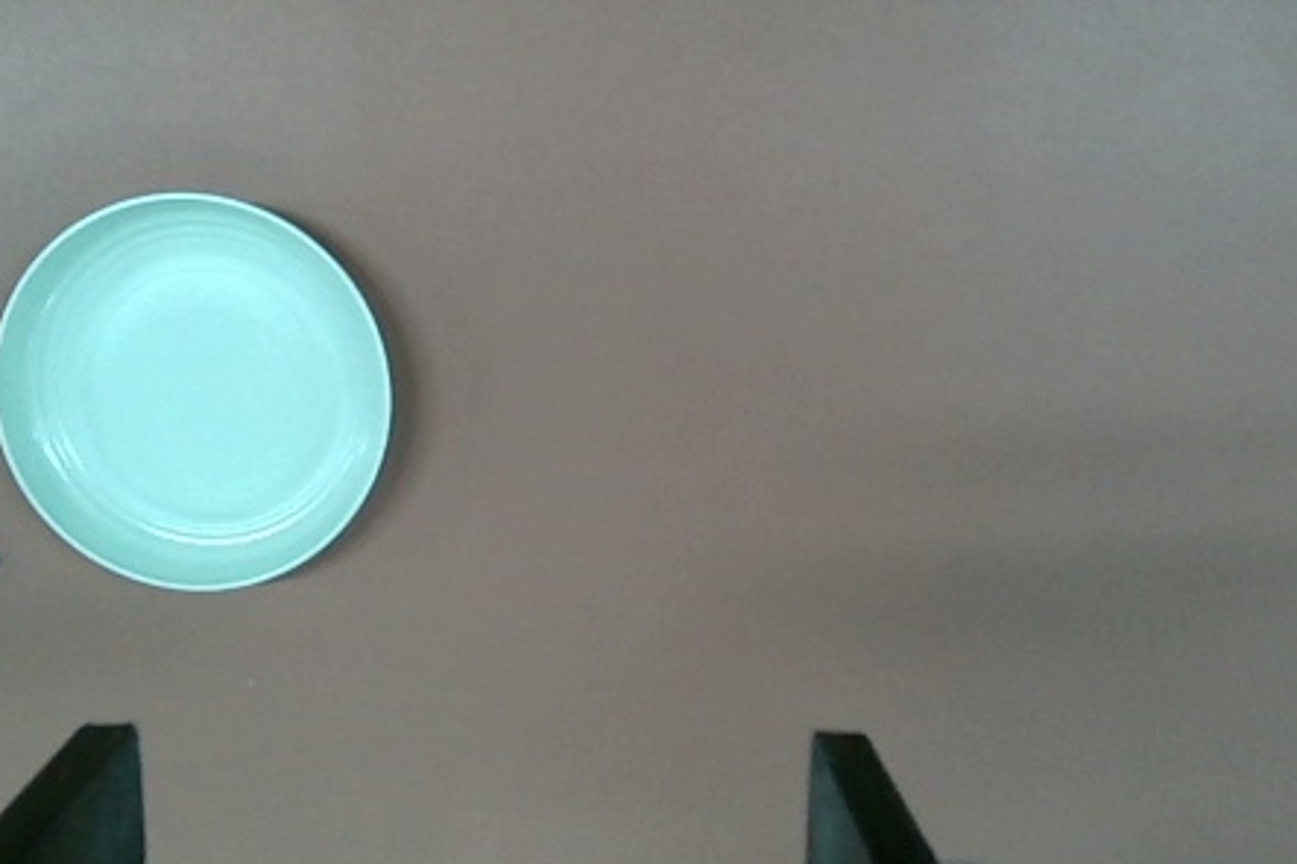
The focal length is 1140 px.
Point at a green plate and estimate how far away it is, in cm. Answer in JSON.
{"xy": [191, 388], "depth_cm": 57.5}
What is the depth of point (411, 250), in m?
0.567
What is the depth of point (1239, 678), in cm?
58.5
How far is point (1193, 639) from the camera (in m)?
0.583
